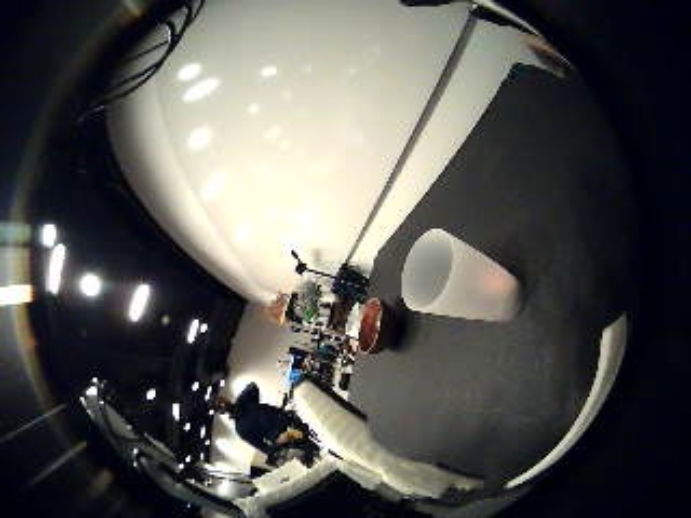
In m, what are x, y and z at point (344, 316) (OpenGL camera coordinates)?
(-0.019, -0.584, -1.549)

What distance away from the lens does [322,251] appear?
1255mm

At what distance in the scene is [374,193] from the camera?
0.705 m

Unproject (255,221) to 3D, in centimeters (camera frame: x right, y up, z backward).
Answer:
(-65.9, 25.2, -110.4)

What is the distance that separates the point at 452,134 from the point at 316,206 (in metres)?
0.693

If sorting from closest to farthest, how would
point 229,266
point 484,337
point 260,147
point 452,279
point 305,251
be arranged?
point 452,279 < point 484,337 < point 260,147 < point 305,251 < point 229,266

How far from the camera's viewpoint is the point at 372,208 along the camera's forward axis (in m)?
0.781

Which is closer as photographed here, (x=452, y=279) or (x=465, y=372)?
(x=452, y=279)

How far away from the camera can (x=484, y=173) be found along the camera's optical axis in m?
0.287

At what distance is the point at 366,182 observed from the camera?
2.192 feet

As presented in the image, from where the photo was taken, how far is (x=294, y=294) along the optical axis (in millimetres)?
2433

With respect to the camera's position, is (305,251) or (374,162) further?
(305,251)

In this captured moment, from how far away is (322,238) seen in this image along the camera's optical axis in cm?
111.0

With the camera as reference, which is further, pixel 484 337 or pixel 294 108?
pixel 294 108

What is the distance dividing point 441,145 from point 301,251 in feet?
3.859

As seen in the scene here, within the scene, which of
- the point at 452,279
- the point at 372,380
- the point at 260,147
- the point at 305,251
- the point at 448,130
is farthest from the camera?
the point at 305,251

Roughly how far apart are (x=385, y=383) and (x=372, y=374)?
0.364ft

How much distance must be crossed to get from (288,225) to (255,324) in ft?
19.047

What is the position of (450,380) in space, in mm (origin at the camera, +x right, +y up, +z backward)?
(190, -230, -224)

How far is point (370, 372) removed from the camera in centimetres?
54.7

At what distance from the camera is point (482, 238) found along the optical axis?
271 mm

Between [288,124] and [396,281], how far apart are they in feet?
2.457

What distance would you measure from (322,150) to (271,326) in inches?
244.63
